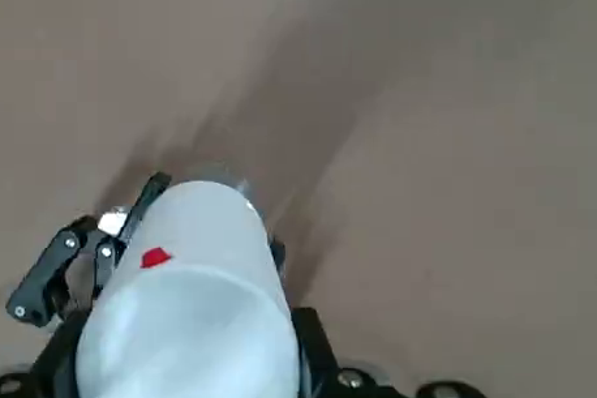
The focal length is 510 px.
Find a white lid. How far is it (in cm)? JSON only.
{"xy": [184, 333], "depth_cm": 12.5}
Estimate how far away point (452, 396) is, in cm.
9.8
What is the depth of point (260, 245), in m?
0.17
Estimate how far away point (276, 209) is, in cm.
30.5
